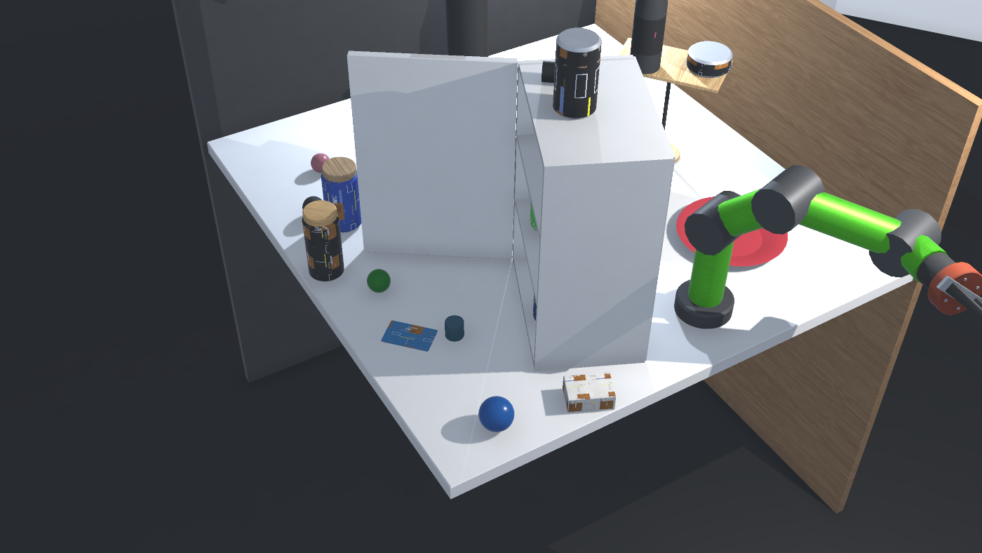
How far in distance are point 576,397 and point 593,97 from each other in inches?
18.77

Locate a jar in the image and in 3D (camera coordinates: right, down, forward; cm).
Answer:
(342, 191), at (-27.3, -15.7, 209.4)

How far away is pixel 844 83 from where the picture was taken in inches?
82.69

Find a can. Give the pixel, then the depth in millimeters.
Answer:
[576,73], 1651 millimeters

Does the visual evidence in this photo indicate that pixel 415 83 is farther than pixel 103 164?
No

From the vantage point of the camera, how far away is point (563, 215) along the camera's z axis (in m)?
1.683

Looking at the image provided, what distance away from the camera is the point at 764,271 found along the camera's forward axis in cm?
209.3

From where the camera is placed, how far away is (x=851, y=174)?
85.28 inches

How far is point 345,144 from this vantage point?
2382 mm

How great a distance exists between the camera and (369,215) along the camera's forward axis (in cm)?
206.3

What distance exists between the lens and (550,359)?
1887 mm

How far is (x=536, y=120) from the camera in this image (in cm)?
170.7

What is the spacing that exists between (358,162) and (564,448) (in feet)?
3.408

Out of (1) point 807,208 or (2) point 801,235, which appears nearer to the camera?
(1) point 807,208

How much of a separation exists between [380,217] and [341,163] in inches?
5.29

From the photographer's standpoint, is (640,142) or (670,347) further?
(670,347)

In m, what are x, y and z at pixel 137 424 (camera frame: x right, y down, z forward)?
(-0.860, 0.361, 2.764)

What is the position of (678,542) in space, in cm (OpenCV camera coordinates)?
(41.7, 58.9, 252.5)

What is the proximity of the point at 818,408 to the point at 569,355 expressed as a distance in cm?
87.5
